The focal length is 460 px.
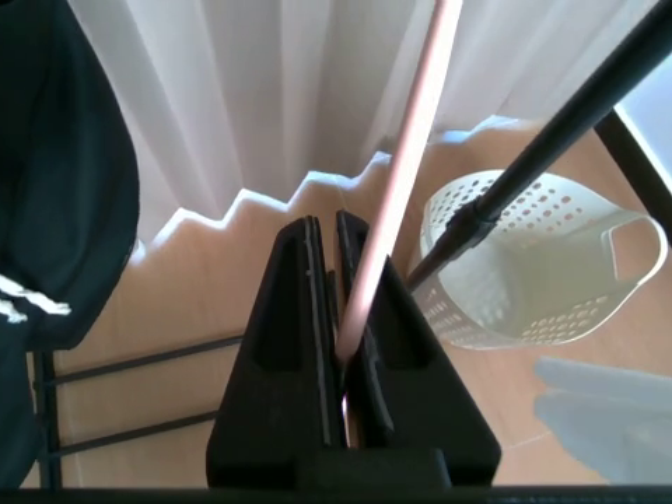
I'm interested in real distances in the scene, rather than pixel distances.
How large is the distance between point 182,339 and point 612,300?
3.196ft

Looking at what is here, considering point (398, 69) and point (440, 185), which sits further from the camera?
point (440, 185)

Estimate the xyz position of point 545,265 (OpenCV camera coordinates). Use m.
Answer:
(0.516, 0.033, 1.194)

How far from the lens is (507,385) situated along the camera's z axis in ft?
3.966

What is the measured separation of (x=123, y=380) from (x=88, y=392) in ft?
0.295

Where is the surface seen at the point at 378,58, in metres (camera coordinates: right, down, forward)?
(0.083, -0.387, 0.925)

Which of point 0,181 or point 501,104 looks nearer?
point 0,181

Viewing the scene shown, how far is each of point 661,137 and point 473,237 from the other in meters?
1.172

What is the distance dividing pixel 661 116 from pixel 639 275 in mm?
581

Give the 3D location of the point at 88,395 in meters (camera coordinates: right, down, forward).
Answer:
(-0.612, 0.357, 1.081)

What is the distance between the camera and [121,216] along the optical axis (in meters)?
0.432

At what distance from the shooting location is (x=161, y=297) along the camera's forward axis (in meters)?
1.190

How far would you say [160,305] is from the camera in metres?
1.182

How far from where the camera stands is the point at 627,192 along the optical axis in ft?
4.690

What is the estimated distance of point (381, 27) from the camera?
85.3 cm

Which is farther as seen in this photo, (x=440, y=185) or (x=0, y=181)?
(x=440, y=185)

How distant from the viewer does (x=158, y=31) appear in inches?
25.51

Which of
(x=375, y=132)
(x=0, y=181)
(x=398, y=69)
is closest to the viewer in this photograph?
(x=0, y=181)

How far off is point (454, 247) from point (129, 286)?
0.983 metres

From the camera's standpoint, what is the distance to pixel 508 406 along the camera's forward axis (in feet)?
3.897

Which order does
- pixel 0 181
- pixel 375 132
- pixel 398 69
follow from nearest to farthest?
pixel 0 181
pixel 398 69
pixel 375 132

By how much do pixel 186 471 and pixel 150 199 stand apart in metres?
0.655

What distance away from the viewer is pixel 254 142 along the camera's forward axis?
1061mm
